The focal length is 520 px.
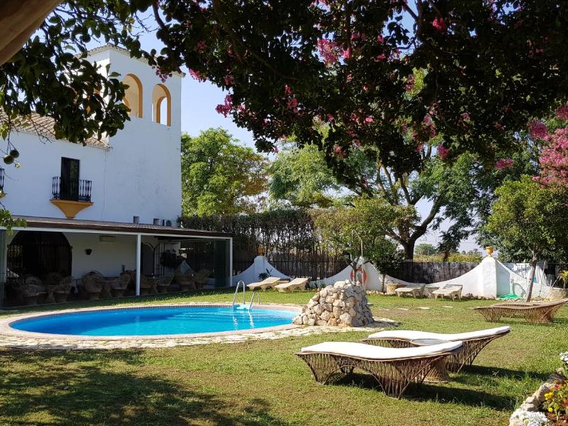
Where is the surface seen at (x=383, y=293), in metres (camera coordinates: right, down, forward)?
(3.98, 3.21, 20.47)

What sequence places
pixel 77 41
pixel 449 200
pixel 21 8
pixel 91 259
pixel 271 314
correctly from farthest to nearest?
pixel 449 200 → pixel 91 259 → pixel 271 314 → pixel 77 41 → pixel 21 8

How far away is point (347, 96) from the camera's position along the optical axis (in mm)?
4854

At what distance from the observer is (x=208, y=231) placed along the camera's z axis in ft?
74.7

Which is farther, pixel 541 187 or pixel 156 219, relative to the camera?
pixel 156 219

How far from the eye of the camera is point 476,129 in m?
4.37

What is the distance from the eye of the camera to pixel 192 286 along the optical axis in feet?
71.4

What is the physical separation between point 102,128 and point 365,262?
16.6 metres

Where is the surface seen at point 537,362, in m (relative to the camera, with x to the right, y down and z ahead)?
(3.65, 2.15, 7.33)

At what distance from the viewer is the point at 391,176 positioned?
26705 mm

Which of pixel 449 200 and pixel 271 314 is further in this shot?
pixel 449 200

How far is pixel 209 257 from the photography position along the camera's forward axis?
80.9ft

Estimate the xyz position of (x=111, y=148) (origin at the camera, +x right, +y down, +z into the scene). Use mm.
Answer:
(-7513, -2812, 22780)

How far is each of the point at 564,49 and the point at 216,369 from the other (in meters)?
5.57

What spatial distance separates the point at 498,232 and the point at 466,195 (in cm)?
964

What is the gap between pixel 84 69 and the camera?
4371mm

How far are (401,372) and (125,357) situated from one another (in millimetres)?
4477

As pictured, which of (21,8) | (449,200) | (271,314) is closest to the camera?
(21,8)

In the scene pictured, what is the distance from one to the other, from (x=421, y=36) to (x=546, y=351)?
6057mm

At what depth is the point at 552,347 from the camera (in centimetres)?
845

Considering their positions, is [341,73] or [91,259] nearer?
[341,73]

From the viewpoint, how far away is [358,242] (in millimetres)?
19813

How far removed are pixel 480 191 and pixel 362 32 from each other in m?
22.0
